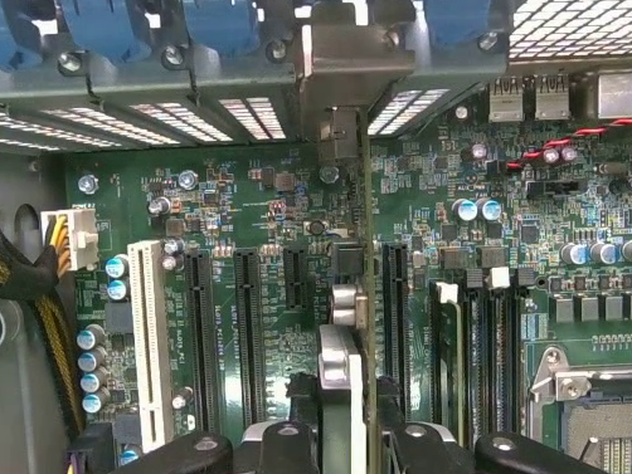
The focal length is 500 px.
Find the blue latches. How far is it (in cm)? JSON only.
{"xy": [217, 10], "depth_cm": 8.4}
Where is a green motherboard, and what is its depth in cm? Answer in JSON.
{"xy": [242, 211], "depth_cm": 20.7}
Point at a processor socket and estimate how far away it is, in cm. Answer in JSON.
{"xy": [618, 426], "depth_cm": 21.3}
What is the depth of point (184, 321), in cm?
21.0
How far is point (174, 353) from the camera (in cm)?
21.1
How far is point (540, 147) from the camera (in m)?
0.204
